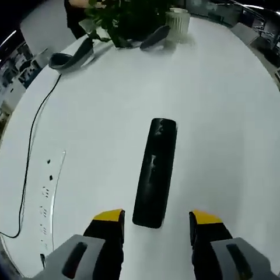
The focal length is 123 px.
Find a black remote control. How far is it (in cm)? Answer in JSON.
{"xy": [155, 172], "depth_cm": 15.5}
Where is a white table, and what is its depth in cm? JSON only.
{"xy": [234, 116], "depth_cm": 19.9}
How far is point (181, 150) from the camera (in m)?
0.178
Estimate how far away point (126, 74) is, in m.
0.238
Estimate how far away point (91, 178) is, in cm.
16.4
